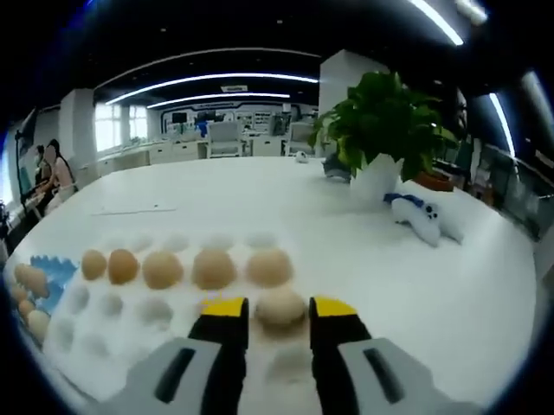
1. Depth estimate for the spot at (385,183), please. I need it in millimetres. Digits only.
396
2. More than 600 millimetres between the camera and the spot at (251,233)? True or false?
False.
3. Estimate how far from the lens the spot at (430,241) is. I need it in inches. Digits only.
9.8
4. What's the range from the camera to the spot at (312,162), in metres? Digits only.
0.833
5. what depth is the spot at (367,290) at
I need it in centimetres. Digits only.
17.5
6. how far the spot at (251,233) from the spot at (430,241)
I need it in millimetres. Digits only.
325
